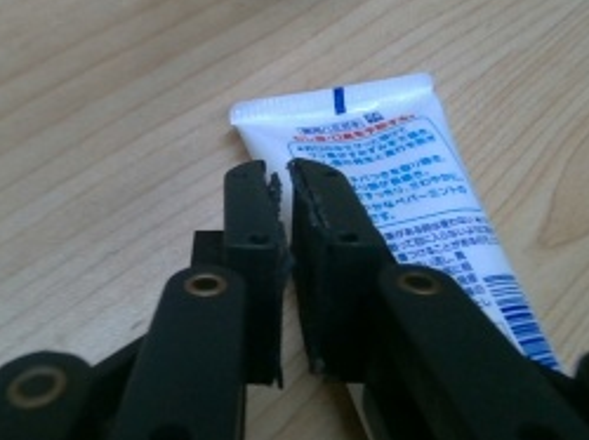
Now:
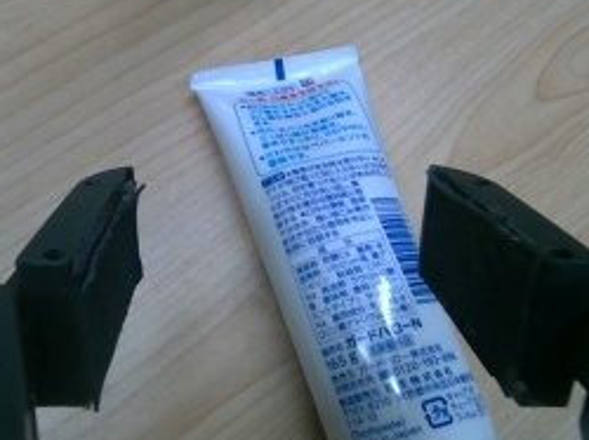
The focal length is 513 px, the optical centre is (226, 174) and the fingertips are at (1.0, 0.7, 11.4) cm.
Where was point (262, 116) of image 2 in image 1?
[326, 161]
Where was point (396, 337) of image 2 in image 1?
out of view
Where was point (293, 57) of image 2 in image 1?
[356, 86]
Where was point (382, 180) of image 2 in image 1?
[492, 249]
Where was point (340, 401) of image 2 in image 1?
out of view
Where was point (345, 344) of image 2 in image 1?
out of view
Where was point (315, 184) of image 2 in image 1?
[408, 256]
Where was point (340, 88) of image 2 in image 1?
[419, 125]
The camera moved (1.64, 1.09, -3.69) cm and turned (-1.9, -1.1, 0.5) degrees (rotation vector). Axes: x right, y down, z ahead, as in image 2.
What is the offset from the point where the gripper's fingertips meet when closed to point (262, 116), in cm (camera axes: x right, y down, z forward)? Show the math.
Same point in image 1: (326, 161)
Lens distortion: small
Corrected for the turn = (326, 161) rotated by (1.9, 1.1, -0.5) degrees = (336, 143)
Disparity in x = 336 - 262 = 74 px
Pixels from centre = 336 - 226 = 110 px
Depth = (focal length * move right - pixels from centre * move ahead) / disparity = (513 * 1.64 - 110 * (-3.69)) / 74 = (841.32 - (-405.9)) / 74 = 1247.22 / 74 = 16.9 cm
Right of the camera = (x - centre x) * depth / focal length = (262 - 226) * 16.9 / 513 = 1.2 cm
Down from the camera = (y - centre y) * depth / focal length = (116 - 174) * 16.9 / 513 = -1.9 cm
From the fingertips = (right, down, depth) - fingertips = (1.2, -1.9, 16.9) - (1.0, 0.7, 11.4) = (0.2, -2.6, 5.5) cm
Between the fingers? no
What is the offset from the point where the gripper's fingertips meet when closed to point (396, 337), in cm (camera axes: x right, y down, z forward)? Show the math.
Same point in image 1: out of view, so can't triangulate
Depth: about 12.6 cm
Right of the camera = (x - centre x) * depth / focal length = (396 - 226) * 12.6 / 513 = 4.2 cm
Down from the camera = (y - centre y) * depth / focal length = (337 - 174) * 12.6 / 513 = 4.0 cm
From the fingertips = (right, down, depth) - fingertips = (4.2, 4.0, 12.6) - (1.0, 0.7, 11.4) = (3.2, 3.3, 1.2) cm
Between the fingers? no
